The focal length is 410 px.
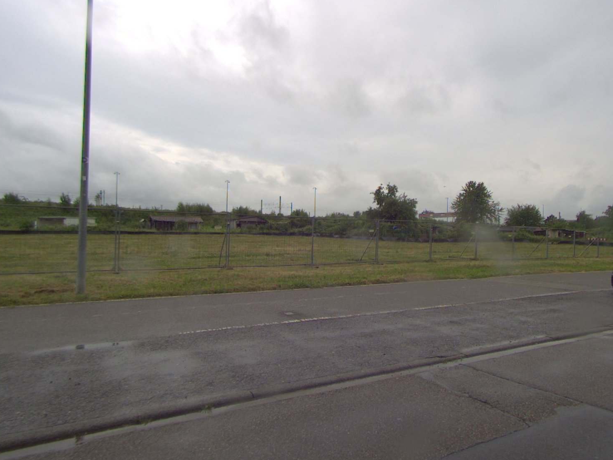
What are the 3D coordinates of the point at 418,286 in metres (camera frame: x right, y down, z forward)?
(2.82, 1.35, 10.19)

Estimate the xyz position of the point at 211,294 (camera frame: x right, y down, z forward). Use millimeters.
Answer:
(-1946, 1268, 8401)

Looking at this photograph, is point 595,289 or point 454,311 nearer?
point 454,311

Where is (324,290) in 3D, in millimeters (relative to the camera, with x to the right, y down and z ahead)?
(405, 1296, 9164)

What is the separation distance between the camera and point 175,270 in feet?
36.7

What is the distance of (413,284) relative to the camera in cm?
1051

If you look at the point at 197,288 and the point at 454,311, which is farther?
the point at 197,288

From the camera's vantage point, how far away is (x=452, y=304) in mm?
8244

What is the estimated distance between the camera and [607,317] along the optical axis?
7.52 metres

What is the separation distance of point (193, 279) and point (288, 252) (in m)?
9.65

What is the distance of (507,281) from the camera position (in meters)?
11.5

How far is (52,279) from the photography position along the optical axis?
9.18 m

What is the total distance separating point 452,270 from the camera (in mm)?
13474

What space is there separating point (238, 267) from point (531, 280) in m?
8.58

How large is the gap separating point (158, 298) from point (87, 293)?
1417 millimetres

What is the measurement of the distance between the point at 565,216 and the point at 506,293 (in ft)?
265

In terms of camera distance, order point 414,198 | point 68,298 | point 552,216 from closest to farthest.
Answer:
1. point 68,298
2. point 414,198
3. point 552,216

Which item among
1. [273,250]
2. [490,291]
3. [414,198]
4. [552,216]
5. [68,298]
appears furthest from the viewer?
[552,216]

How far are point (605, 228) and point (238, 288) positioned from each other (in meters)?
73.8

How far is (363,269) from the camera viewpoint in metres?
12.7

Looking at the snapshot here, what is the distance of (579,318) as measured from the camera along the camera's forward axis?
719cm

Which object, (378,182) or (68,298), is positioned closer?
(68,298)

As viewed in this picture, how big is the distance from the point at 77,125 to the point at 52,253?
10052 millimetres
